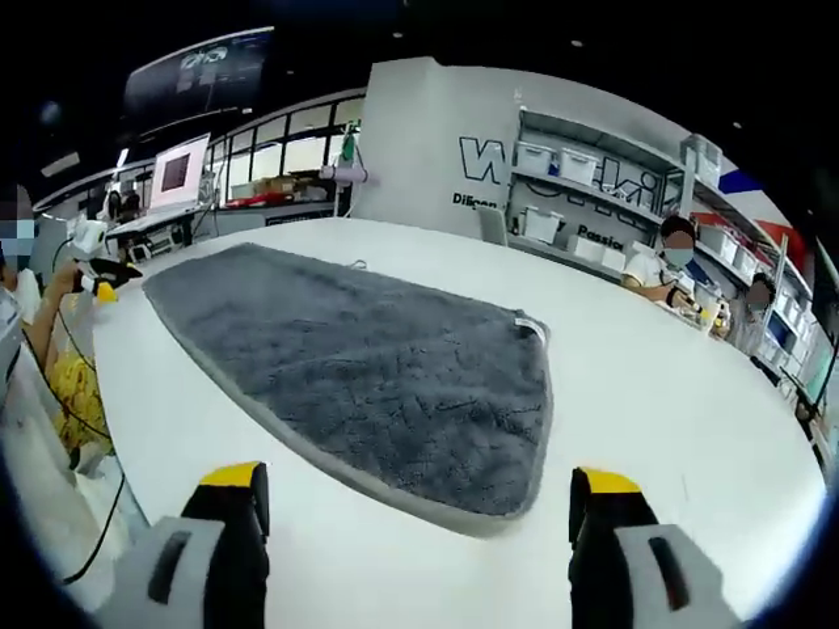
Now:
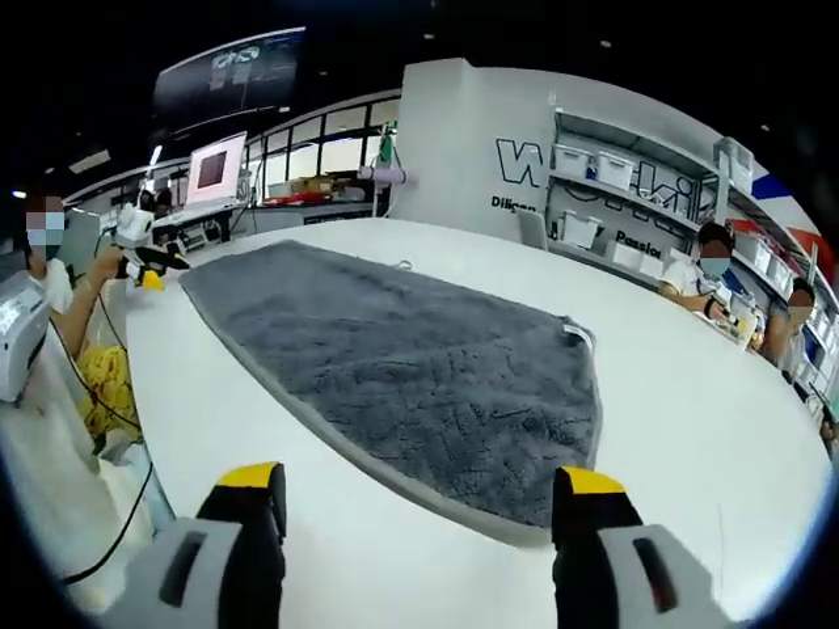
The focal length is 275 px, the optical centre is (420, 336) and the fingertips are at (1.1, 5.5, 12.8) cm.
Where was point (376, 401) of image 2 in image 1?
[326, 398]
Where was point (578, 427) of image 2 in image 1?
[527, 417]
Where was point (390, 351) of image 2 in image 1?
[340, 350]
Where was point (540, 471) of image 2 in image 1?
[487, 460]
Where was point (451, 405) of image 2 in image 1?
[398, 399]
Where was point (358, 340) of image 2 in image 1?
[311, 339]
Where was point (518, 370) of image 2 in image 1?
[467, 363]
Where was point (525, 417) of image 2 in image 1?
[471, 408]
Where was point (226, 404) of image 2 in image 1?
[188, 407]
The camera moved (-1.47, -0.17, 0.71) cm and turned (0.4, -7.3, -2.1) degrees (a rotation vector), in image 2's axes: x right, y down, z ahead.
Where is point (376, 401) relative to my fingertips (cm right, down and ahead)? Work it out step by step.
Match in image 1: (326, 398)
Lens distortion: too large to triangulate
Depth by eye ~ 18.7 cm
Right of the camera ~ -3.1 cm
Down from the camera ~ 4.6 cm
Offset = (right, down, depth) - fingertips = (-3.1, 4.6, 18.7) - (1.1, 5.5, 12.8) = (-4.2, -0.9, 5.9) cm
Would the fingertips close on that exact spot? no
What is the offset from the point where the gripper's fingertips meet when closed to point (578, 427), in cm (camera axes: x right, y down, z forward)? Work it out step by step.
Match in image 1: (527, 417)
Lens distortion: too large to triangulate
Depth by eye ~ 16.9 cm
Right of the camera ~ 11.5 cm
Down from the camera ~ 6.7 cm
Offset = (right, down, depth) - fingertips = (11.5, 6.7, 16.9) - (1.1, 5.5, 12.8) = (10.4, 1.2, 4.1) cm
Would the fingertips close on that exact spot? no
